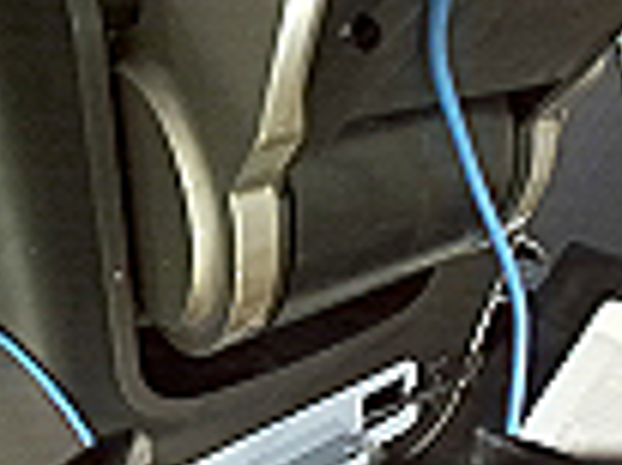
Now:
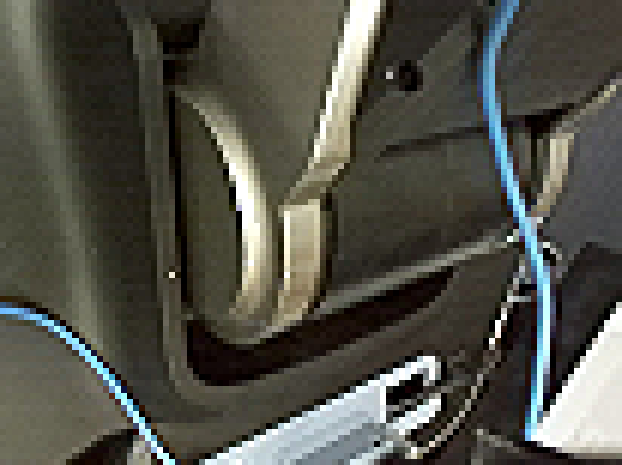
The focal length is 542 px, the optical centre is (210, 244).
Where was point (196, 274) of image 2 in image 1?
[147, 277]
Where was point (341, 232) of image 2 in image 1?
[301, 226]
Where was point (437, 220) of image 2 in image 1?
[414, 218]
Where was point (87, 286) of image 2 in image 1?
[29, 287]
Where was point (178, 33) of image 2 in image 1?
[137, 9]
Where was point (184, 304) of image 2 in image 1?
[135, 309]
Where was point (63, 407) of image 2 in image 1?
[3, 420]
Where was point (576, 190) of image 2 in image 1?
[563, 187]
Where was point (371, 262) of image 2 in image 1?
[339, 264]
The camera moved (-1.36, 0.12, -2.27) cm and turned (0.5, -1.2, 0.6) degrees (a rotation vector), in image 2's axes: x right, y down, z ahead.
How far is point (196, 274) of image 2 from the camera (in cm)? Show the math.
In image 1: (147, 277)
Lens distortion: small
Corrected for the turn = (147, 277) rotated by (-0.5, 1.2, -0.6) degrees = (159, 282)
Parallax in x = 159 - 196 = -37 px
Pixels from centre = 159 - 210 = -51 px
Depth = (focal length · move right - pixels from centre · move ahead) / parallax = (542 · (-1.36) - (-51) · (-2.27)) / (-37) = (-737.12 - 115.77) / (-37) = -852.89 / (-37) = 23.1 cm
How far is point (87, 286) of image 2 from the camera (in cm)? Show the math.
In image 1: (29, 287)
Lens distortion: small
Corrected for the turn = (29, 287) rotated by (-0.5, 1.2, -0.6) degrees = (42, 293)
Parallax in x = 42 - 87 = -45 px
Pixels from centre = 42 - 210 = -168 px
Depth = (focal length · move right - pixels from centre · move ahead) / parallax = (542 · (-1.36) - (-168) · (-2.27)) / (-45) = (-737.12 - 381.36) / (-45) = -1118.48 / (-45) = 24.9 cm
